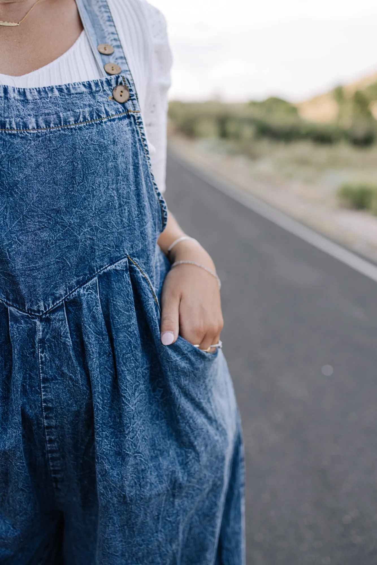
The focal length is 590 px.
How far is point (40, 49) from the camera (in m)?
0.628
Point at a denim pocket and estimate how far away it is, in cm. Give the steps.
Pixel: (157, 309)
Edge pixels: (129, 256), (201, 358)
Apparent size = √((201 - 129)² + (358 - 256)²) = 125 px
Actual size ≈ 14.4 cm
Distance from the camera = focal length × actual size / apparent size = 590 × 14.4 / 125 = 68.0 cm
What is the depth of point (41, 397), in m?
0.637
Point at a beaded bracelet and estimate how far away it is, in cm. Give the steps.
Pixel: (200, 267)
Edge pixels: (175, 261), (220, 280)
Apparent size = √((220 - 175)² + (280 - 261)²) = 49 px
Actual size ≈ 6.3 cm
Distance from the camera = focal length × actual size / apparent size = 590 × 6.3 / 49 = 75.9 cm
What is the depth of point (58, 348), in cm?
62.5
